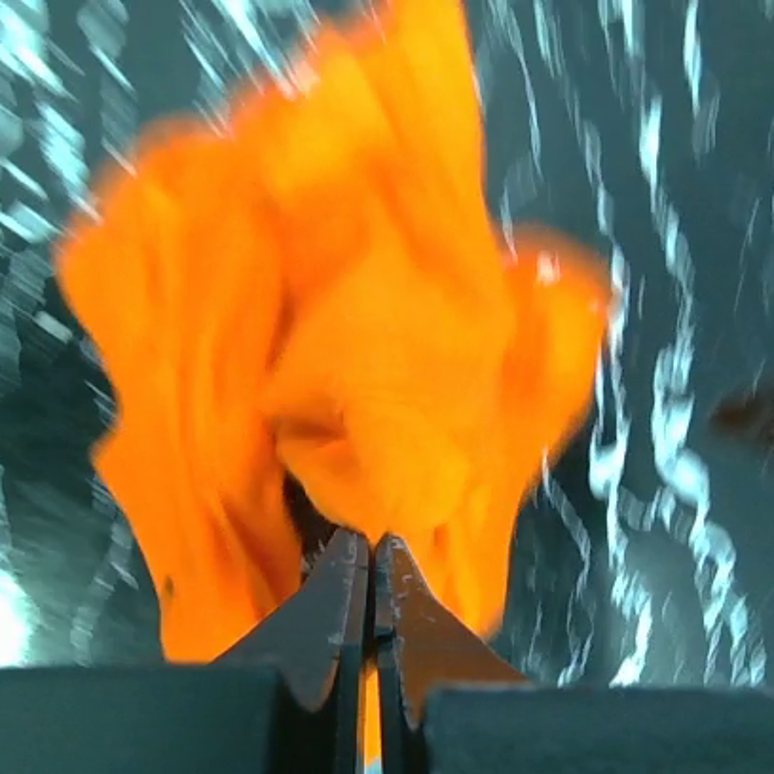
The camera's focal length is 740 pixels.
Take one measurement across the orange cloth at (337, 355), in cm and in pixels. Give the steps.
True size ≈ 26.0 cm
Endpoints: (103, 441), (595, 261)
Size in pixels = √((595 − 103)² + (441 − 261)²) = 524 px
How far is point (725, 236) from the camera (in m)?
0.411
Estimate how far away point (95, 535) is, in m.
0.312
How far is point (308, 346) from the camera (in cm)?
32.2
